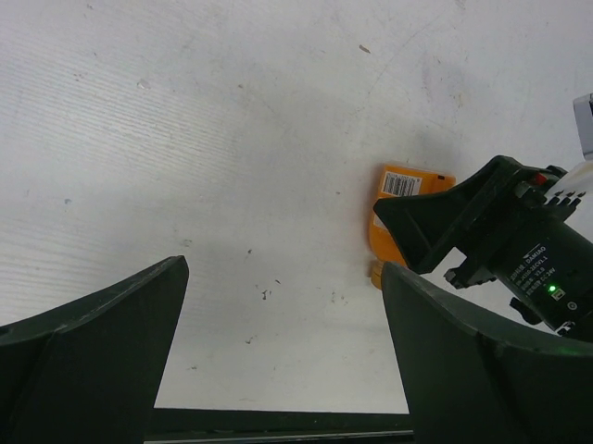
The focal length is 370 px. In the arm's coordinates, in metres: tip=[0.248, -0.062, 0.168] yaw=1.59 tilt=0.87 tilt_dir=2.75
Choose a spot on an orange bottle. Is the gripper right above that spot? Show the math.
Orange bottle: pixel (400, 180)
Going straight down, the gripper lands at: (207, 228)
Error right in the image ≈ 0.151 m
Error up in the image ≈ 0.039 m
Image right, in the arm's axes = (cos(yaw), sin(yaw)) = (cos(1.59), sin(1.59)) = (-0.019, 1.000)
Image up, in the arm's axes = (-sin(yaw), cos(yaw)) = (-1.000, -0.019)
Move = error right * image right + error up * image up = 0.151 * (-0.019, 1.000) + 0.039 * (-1.000, -0.019) = (-0.042, 0.150) m
Target = tip + move = (0.248, -0.062) + (-0.042, 0.150) = (0.206, 0.088) m
Distance to move = sqrt((-0.042)^2 + 0.150^2) = 0.156 m
Lined up (within 0.02 m)? 0.156 >= 0.02, so no
